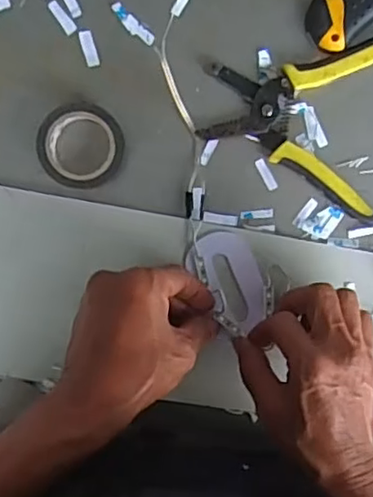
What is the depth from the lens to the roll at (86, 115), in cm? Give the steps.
Opposite edges: (36, 145), (124, 145)
True size across the line of sight ≈ 6.4 cm
Size in the image = 124 − 36 = 88 px
Focal length ≈ 620 px
Depth = focal length × true size ÷ size in the image = 620 × 6.4 ÷ 88 = 45.1 cm
